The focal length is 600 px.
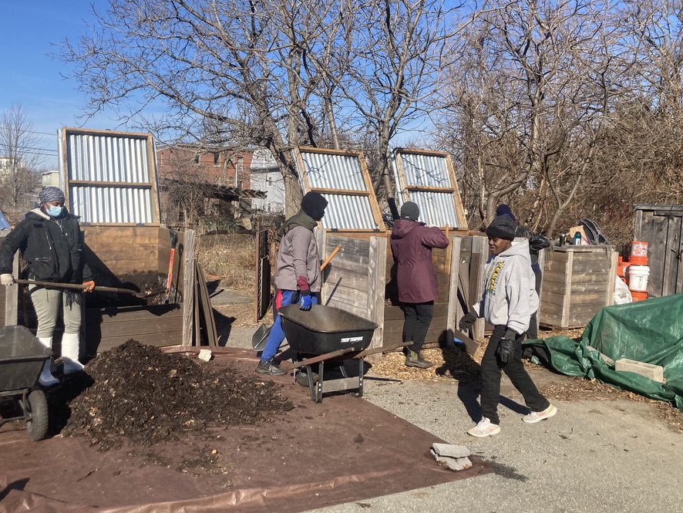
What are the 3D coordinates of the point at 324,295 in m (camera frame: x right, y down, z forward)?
(-0.23, 0.52, 7.95)

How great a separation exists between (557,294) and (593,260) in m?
0.78

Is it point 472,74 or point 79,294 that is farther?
point 472,74

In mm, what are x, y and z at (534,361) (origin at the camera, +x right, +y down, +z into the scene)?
(2320, 1260, 7328)

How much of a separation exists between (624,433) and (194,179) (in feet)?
62.3

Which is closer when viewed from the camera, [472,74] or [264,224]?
[472,74]

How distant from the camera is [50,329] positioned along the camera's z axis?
5783 mm

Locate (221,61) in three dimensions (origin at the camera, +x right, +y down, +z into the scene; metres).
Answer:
(-2.10, -3.42, 10.50)

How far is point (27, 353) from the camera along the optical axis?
15.9 ft

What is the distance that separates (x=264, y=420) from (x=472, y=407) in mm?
2024

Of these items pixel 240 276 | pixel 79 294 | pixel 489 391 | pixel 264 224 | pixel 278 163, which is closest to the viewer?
pixel 489 391

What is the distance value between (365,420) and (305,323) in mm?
1154

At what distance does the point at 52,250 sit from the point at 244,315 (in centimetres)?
469

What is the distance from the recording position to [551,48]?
9315 millimetres

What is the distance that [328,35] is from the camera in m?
10.0

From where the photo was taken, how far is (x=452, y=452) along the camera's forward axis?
14.4ft

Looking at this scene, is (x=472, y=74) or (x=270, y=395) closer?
(x=270, y=395)

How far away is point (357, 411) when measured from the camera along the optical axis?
5493 mm

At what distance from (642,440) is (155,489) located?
12.8 feet

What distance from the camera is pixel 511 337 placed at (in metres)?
4.86

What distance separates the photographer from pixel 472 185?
1282cm

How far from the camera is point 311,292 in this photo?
6.54m

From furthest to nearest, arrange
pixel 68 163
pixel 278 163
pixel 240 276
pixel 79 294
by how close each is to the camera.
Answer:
pixel 240 276 → pixel 278 163 → pixel 68 163 → pixel 79 294
